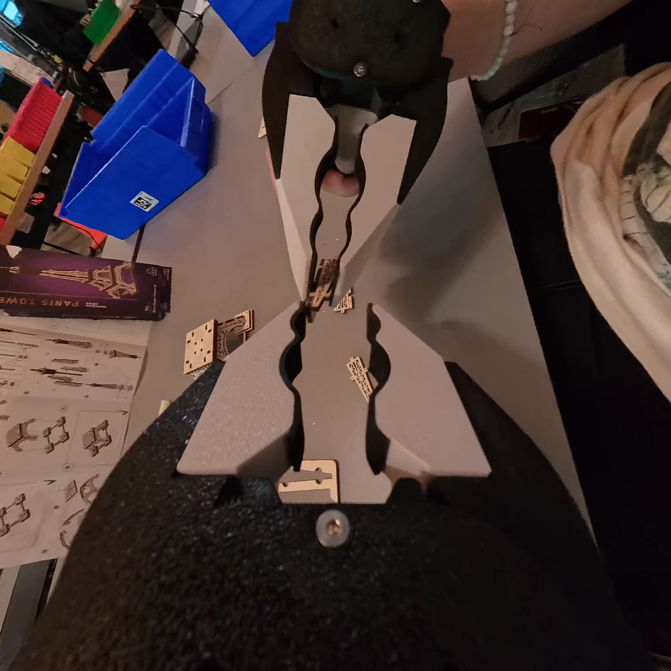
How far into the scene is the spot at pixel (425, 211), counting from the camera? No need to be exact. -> Close to 24 cm.
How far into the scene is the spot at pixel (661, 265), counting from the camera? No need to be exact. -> Close to 17 cm.
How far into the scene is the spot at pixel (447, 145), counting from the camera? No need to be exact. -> Close to 25 cm.
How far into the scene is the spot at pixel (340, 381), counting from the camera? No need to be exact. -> Close to 24 cm.
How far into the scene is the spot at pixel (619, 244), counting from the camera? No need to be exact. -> Close to 19 cm.
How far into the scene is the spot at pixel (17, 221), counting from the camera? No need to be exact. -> Close to 132 cm.
